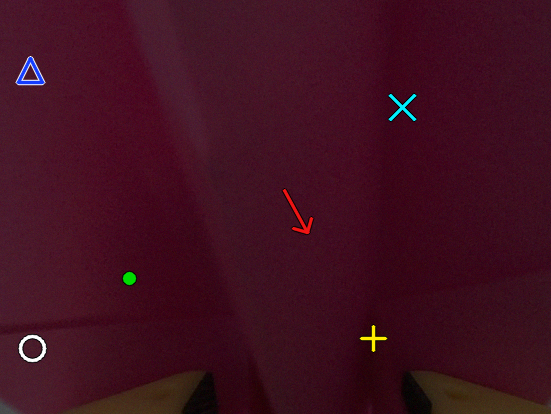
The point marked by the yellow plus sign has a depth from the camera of 8.7 cm.
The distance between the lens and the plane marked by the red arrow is 7.3 cm.
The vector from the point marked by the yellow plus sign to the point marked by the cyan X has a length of 4.5 cm.
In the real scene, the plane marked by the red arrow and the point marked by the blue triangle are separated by 5.2 cm, point to point.
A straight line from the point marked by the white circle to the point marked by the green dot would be 2.0 cm long.
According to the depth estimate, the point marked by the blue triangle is 7.5 cm from the camera.
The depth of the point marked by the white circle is 8.0 cm.
